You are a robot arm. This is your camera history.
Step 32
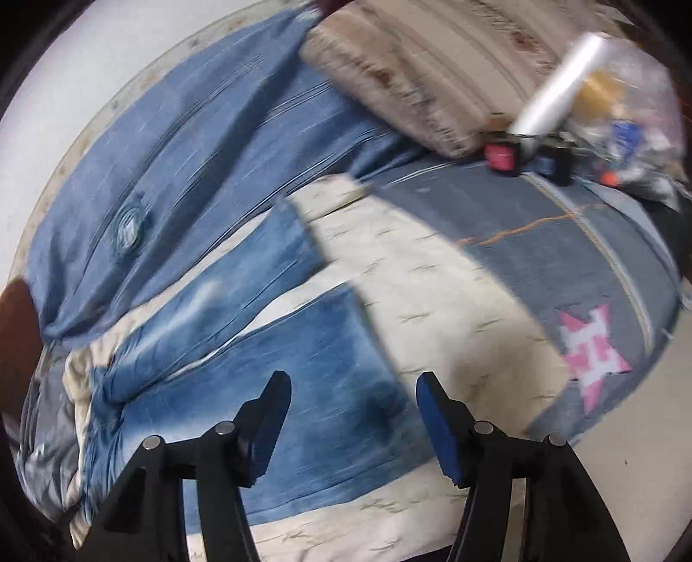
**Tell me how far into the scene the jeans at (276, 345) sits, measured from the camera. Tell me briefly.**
Roughly 21.9 cm.

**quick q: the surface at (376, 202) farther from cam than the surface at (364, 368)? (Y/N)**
Y.

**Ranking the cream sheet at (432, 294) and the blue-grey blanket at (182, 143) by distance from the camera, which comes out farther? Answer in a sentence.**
The blue-grey blanket is the farther one.

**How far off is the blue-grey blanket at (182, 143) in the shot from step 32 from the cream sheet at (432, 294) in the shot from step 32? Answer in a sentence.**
I get 52.6 cm.

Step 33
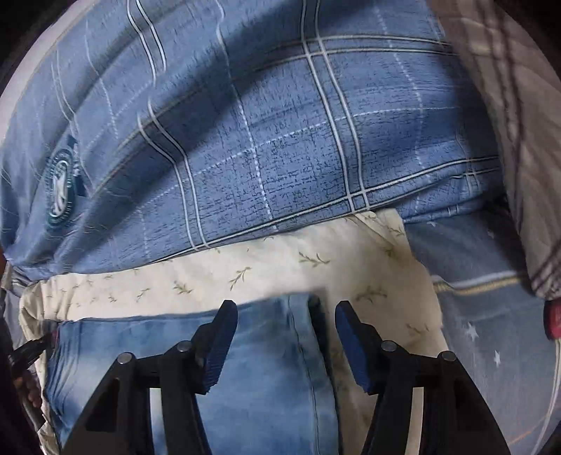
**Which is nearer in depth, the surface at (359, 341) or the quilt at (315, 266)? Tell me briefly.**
The surface at (359, 341), I think.

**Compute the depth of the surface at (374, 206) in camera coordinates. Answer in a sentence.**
It's roughly 18.5 cm from the lens.

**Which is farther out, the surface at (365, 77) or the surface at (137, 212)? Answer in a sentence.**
My answer is the surface at (137, 212).

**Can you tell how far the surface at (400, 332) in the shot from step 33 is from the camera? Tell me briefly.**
13.2 cm.

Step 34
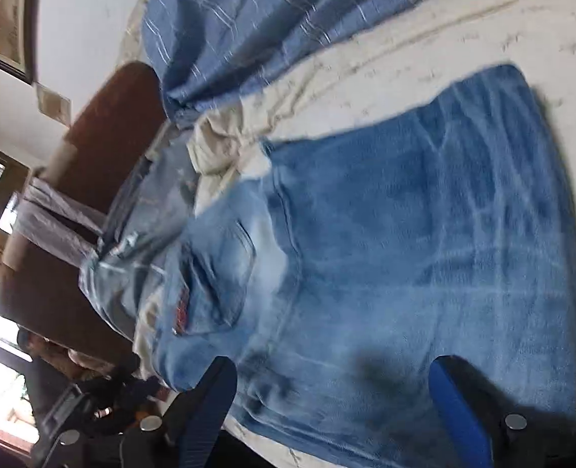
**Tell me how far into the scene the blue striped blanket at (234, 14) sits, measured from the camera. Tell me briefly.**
48.2 cm, roughly.

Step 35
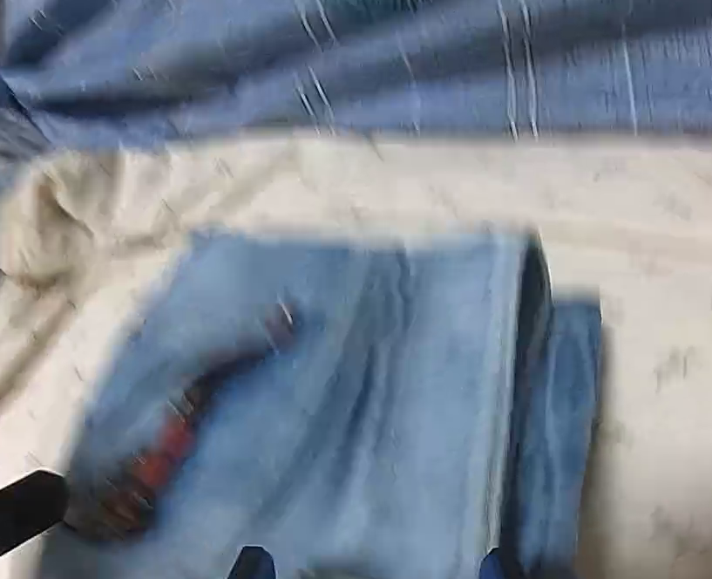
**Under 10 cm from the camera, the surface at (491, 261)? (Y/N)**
N.

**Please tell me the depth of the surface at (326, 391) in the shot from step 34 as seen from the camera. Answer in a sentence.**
I'd say 13.5 cm.

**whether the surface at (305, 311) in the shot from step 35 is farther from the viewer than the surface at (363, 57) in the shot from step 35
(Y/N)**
N.

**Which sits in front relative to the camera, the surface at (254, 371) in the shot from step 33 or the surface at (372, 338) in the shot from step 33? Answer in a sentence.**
That's the surface at (372, 338) in the shot from step 33.

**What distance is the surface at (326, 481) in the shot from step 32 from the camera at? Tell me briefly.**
Looks like 15.1 cm.

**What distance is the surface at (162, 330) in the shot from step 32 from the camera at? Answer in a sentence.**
I'd estimate 34.0 cm.

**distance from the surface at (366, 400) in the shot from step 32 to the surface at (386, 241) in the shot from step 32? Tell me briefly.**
Around 16.7 cm.

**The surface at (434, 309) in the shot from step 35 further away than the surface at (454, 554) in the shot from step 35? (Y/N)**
Y.

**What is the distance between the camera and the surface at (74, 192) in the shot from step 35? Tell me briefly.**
Close to 43.2 cm.

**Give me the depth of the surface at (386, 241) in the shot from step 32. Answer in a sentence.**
It's roughly 27.4 cm from the lens.

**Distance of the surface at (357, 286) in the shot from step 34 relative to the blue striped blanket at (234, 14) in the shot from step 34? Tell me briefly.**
Around 57.7 cm, point to point.

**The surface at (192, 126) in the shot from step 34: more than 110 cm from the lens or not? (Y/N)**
N.

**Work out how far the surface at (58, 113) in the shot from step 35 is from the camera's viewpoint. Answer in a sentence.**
I'd estimate 52.1 cm.

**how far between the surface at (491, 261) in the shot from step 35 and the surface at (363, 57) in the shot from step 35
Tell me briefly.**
Straight line: 26.7 cm.

